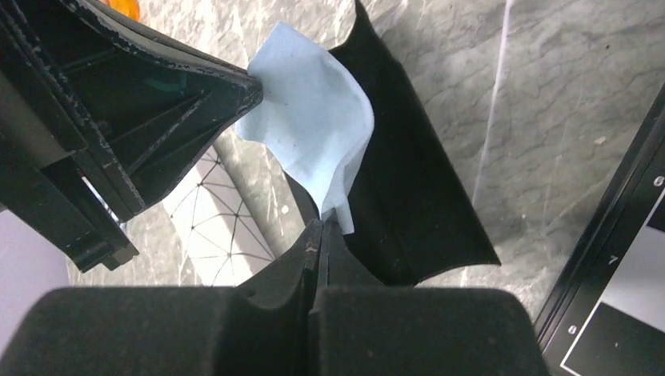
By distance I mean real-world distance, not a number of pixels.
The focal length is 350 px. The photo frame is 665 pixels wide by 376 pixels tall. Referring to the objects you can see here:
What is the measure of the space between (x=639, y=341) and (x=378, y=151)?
14.8 cm

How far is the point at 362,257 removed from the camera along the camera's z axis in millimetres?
229

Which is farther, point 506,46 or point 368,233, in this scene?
point 368,233

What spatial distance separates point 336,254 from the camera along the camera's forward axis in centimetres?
10.3

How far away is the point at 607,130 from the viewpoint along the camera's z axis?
154 millimetres

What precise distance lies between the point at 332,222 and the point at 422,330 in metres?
0.110

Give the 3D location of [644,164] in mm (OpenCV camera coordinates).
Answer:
(122, -9, 132)

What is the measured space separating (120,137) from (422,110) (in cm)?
14.8

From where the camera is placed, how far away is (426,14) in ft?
0.649

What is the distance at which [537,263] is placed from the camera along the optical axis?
0.572 ft

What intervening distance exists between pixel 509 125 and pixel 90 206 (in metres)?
0.184

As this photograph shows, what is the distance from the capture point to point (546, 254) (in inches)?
6.75

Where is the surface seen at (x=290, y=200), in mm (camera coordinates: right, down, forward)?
(-32, 10, 270)

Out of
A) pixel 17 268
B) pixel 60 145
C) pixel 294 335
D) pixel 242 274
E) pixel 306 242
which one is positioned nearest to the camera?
pixel 294 335

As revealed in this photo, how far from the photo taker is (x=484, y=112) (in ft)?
0.602

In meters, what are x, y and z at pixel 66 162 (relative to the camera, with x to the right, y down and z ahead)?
(-0.078, -0.008, 0.101)

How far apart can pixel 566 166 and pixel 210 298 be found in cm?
18.2

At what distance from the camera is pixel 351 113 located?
0.163 metres

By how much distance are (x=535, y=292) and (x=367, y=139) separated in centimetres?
11.8

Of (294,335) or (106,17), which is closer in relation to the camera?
(294,335)

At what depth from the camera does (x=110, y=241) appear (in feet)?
0.370

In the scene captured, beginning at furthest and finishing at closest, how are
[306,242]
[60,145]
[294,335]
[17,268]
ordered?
1. [17,268]
2. [306,242]
3. [60,145]
4. [294,335]

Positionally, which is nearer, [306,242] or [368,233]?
[306,242]
